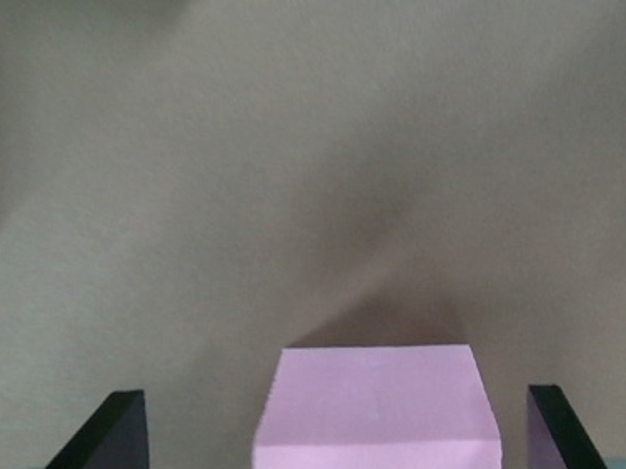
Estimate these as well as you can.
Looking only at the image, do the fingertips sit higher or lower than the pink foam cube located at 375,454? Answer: Higher
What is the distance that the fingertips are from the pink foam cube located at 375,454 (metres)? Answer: Approximately 0.016 m
